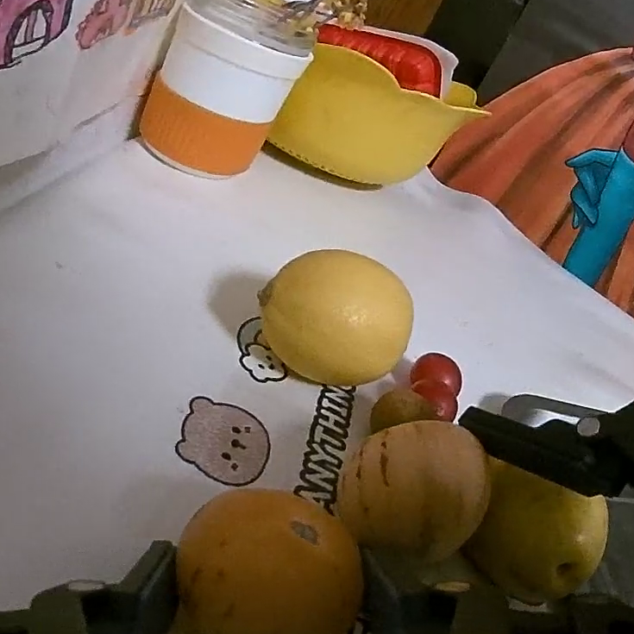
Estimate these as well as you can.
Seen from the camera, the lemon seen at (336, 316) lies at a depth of 23.5 centimetres.
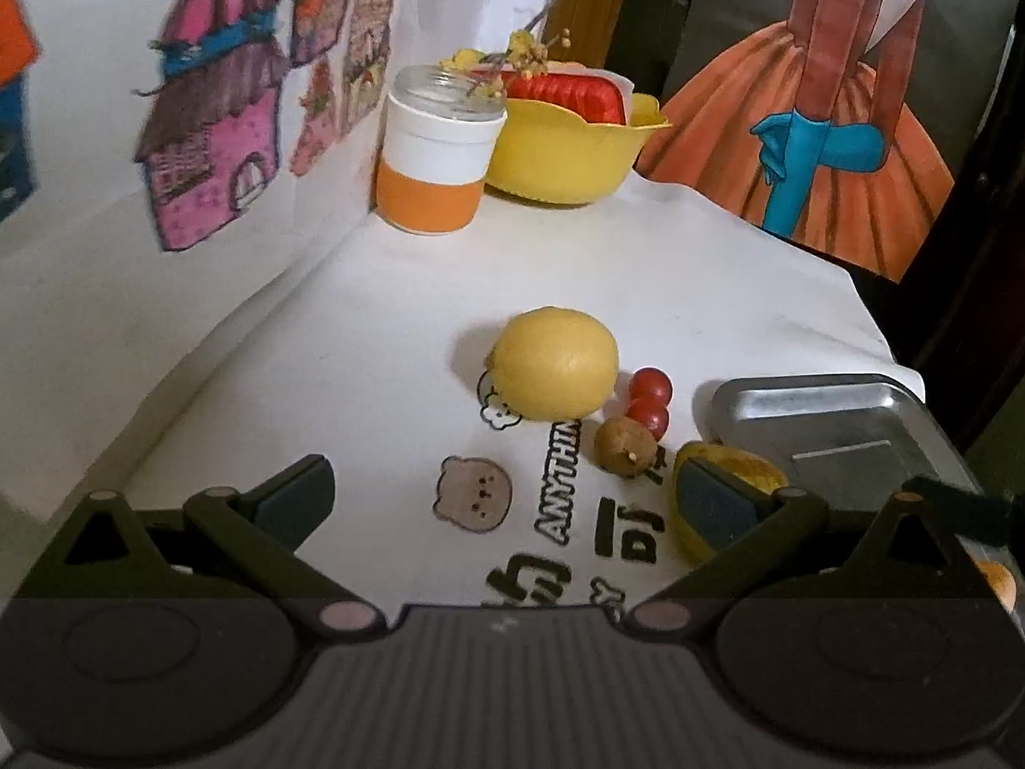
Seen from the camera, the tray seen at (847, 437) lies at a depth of 29.8 centimetres.
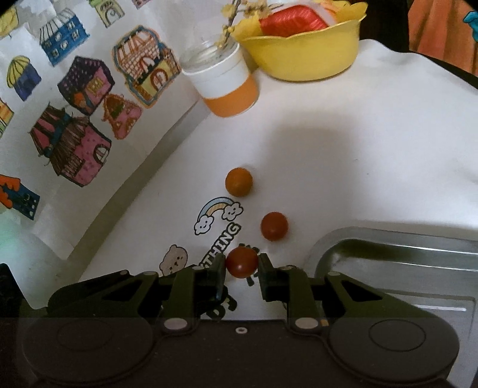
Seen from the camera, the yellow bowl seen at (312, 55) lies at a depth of 22.2 centimetres.
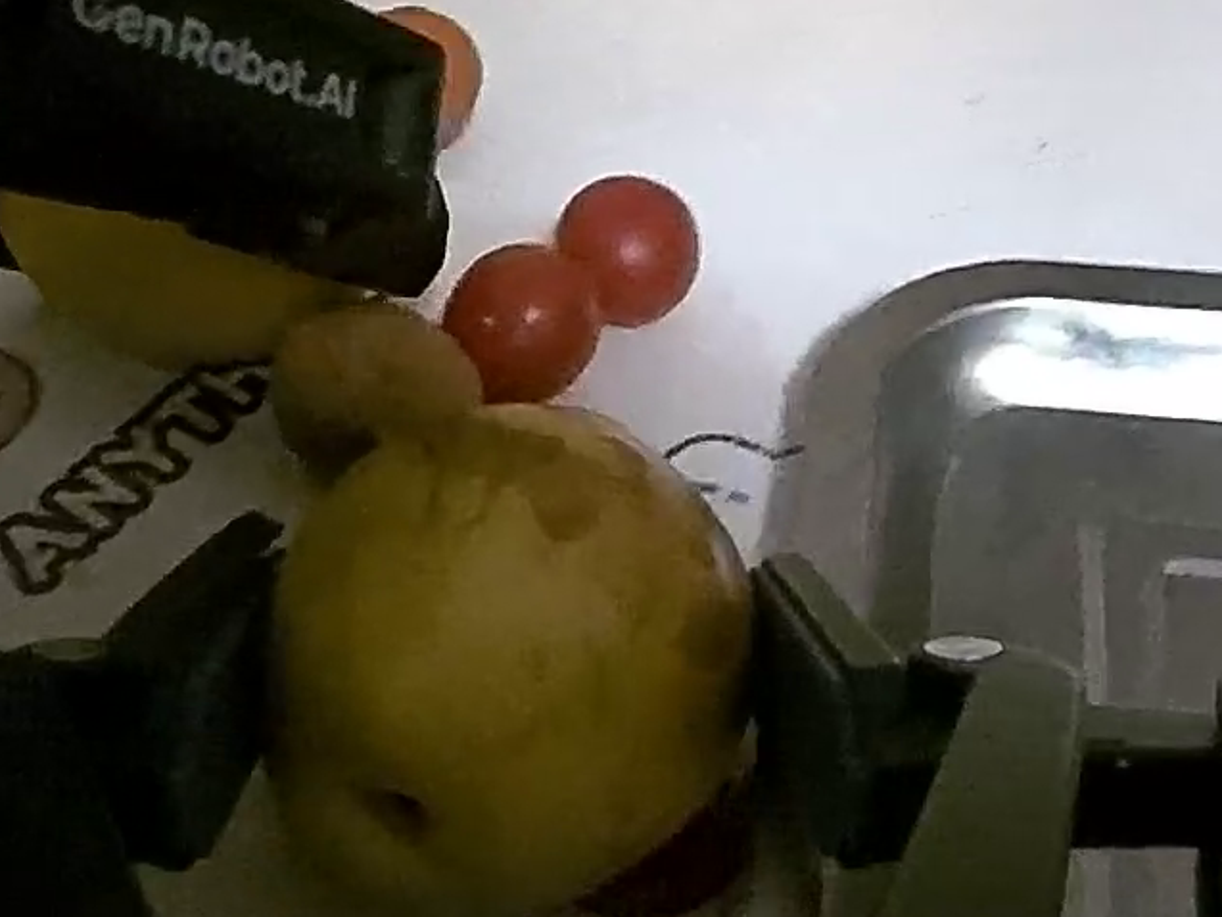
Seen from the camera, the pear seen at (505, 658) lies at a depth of 11.0 centimetres.
